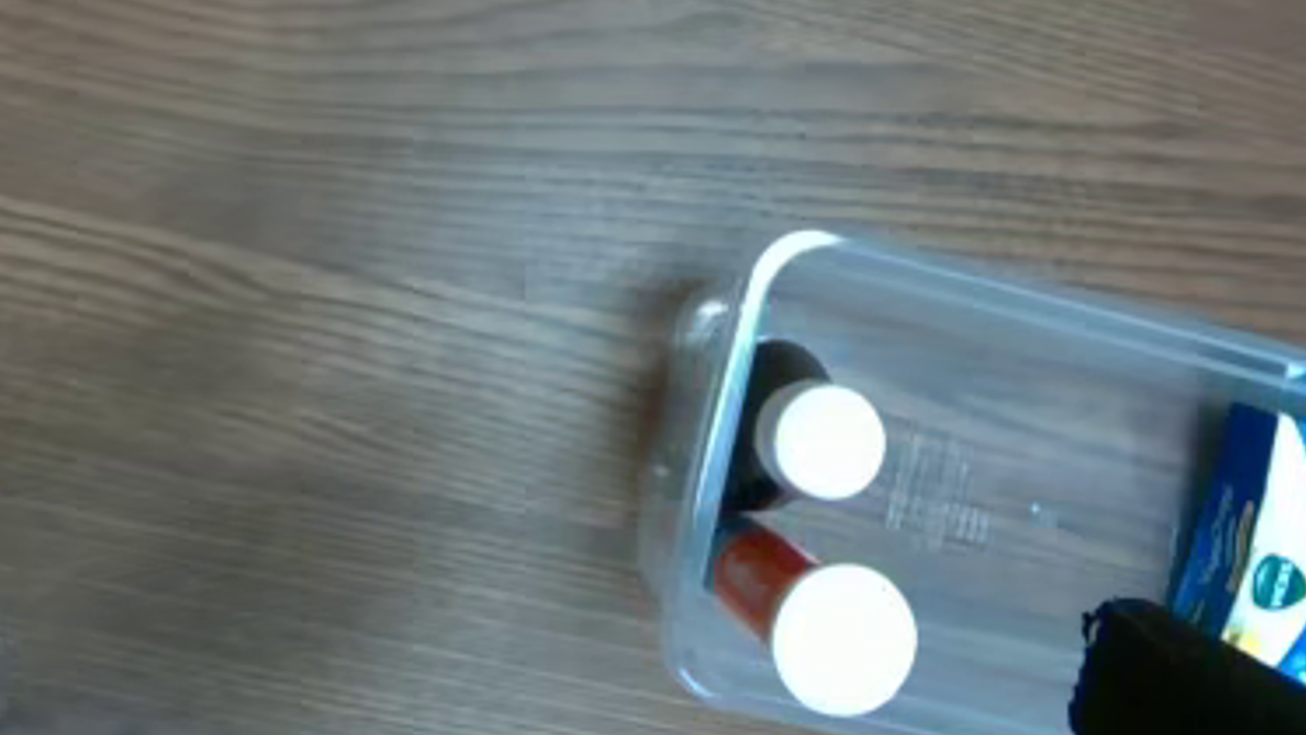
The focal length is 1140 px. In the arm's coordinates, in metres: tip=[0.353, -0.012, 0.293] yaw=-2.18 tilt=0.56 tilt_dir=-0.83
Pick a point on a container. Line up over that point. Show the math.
Container: pixel (1052, 393)
Spot straight below the gripper: (402, 413)
Offset right in the image ≈ 0.241 m
Offset up in the image ≈ 0.008 m
Image right, in the arm's axes = (cos(yaw), sin(yaw)) = (cos(-2.18), sin(-2.18)) = (-0.572, -0.820)
Image up, in the arm's axes = (-sin(yaw), cos(yaw)) = (0.820, -0.572)
Move = offset right × image right + offset up × image up = 0.241 × (-0.572, -0.820) + 0.008 × (0.820, -0.572) = (-0.131, -0.202) m
Goal = tip + move = (0.353, -0.012) + (-0.131, -0.202) = (0.222, -0.214) m
Length of the move = √((-0.131)² + (-0.202)²) = 0.241 m
Already lined up (within 0.02 m)? 0.241 ≥ 0.02, so no
